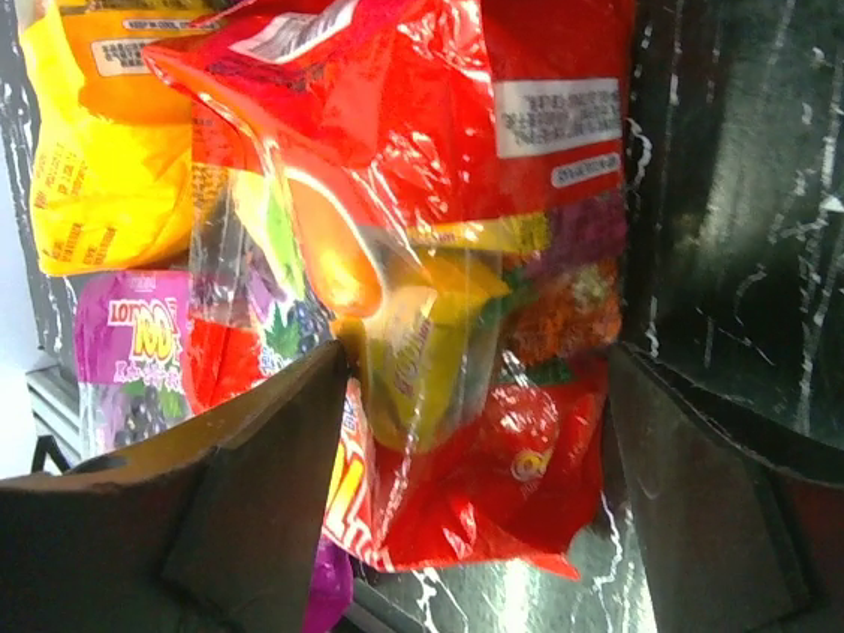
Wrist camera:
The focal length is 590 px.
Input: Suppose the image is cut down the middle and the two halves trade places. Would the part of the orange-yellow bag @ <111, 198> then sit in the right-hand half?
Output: yes
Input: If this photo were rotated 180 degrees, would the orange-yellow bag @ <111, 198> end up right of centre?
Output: yes
